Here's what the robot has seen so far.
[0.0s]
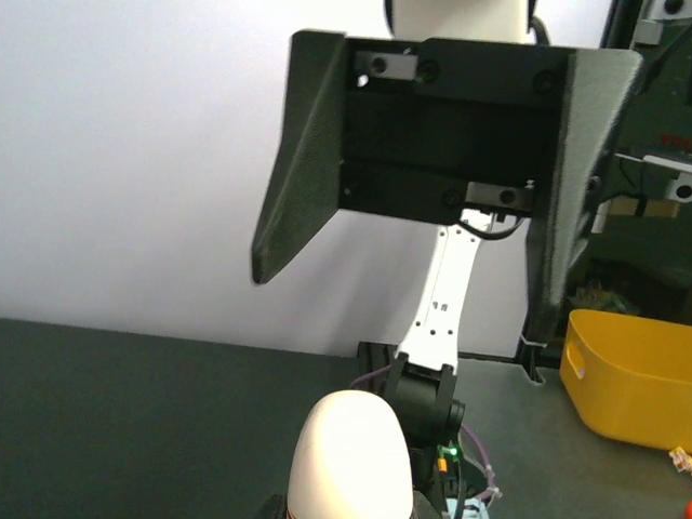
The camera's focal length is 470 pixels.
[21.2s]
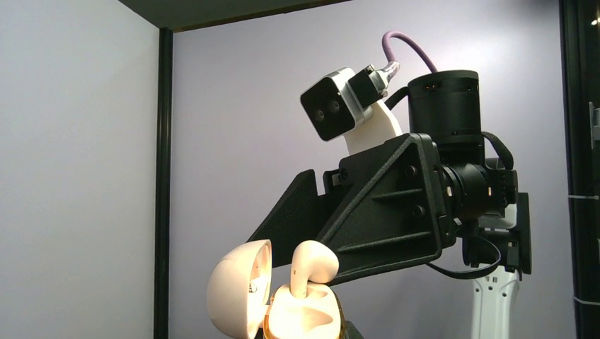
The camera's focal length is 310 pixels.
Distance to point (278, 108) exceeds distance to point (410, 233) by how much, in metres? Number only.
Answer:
0.661
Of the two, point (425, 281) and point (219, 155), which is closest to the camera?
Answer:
point (425, 281)
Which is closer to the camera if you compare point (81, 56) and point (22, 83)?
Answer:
point (22, 83)
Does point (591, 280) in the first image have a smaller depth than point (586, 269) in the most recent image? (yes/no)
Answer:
No
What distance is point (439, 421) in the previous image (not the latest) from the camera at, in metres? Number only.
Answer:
0.444
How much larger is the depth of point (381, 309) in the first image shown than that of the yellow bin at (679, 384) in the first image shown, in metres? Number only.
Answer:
0.236
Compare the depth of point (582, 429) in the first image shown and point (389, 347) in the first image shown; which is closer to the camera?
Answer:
point (582, 429) in the first image shown
